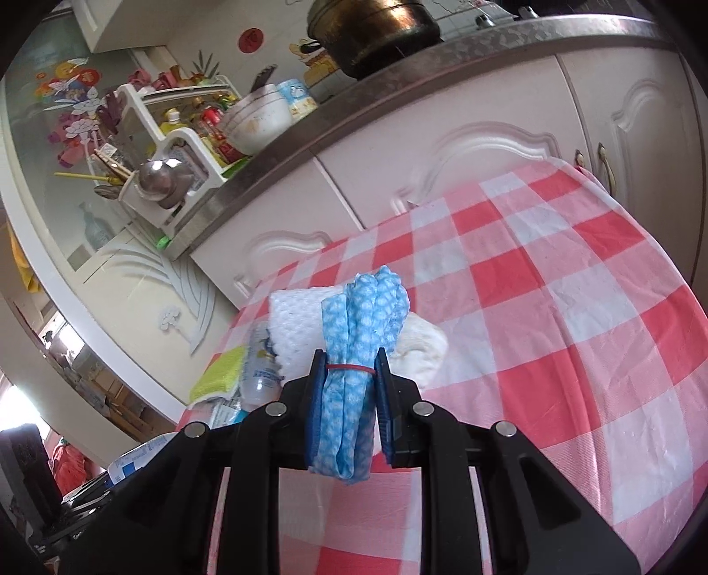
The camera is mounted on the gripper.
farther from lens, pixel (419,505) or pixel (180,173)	pixel (180,173)
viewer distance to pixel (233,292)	0.607 m
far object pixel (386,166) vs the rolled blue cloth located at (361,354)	pixel (386,166)
